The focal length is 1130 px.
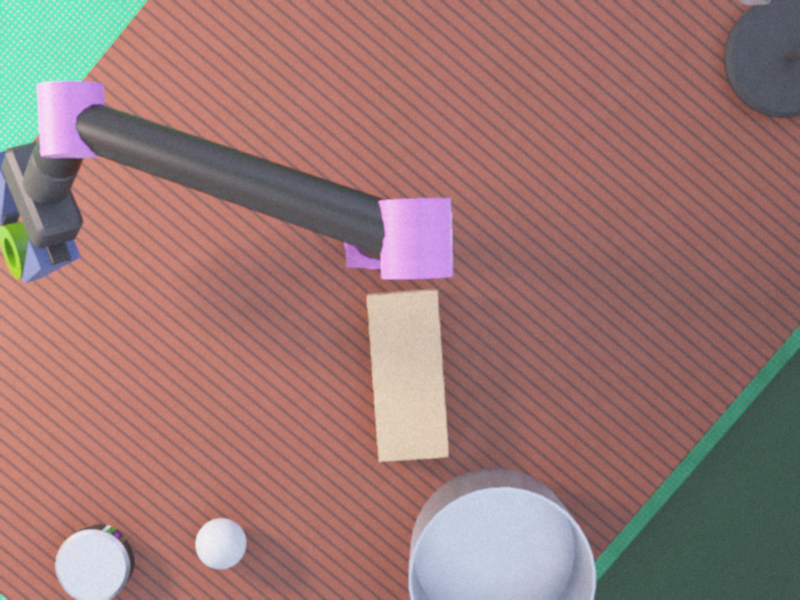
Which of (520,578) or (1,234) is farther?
(520,578)

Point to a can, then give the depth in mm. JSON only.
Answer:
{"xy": [95, 562], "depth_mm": 1288}

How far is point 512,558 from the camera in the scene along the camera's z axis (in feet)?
4.32

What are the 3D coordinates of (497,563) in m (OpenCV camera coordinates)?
(0.114, 0.307, 1.318)

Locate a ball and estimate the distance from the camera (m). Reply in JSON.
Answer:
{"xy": [221, 543], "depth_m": 1.265}

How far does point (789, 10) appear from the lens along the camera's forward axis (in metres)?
1.27

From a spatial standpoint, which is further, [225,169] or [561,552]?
[561,552]

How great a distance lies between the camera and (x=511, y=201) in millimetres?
1298

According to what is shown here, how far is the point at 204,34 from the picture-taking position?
1.29m

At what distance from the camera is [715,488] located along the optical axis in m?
1.82

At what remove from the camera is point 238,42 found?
1.29m

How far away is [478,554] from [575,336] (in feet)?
0.91

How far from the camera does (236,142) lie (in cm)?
129.5

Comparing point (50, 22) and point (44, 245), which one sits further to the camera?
point (50, 22)

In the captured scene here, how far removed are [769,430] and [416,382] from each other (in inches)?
31.00

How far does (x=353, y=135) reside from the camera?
1294 millimetres

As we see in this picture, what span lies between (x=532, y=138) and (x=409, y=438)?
37.0cm

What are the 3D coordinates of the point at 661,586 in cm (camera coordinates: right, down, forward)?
(39.9, 43.7, 172.5)

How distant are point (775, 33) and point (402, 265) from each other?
2.249ft
